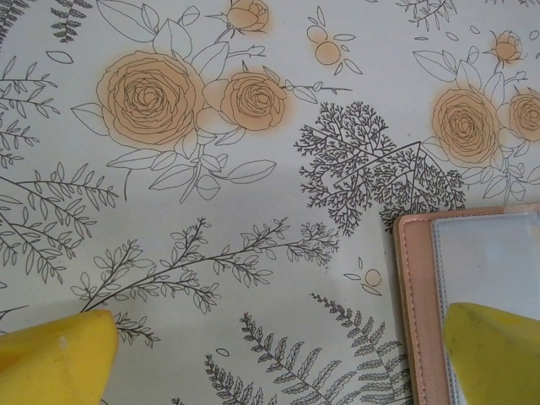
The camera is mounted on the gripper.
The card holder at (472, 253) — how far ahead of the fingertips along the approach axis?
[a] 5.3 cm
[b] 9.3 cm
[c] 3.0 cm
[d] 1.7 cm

[a]

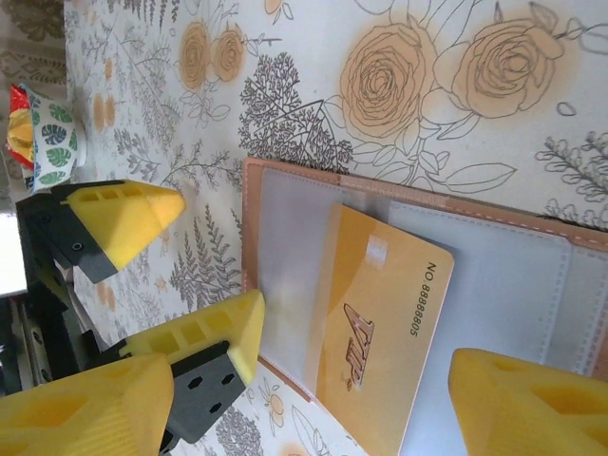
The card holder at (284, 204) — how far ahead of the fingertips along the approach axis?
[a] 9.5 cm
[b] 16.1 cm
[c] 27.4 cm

[a]

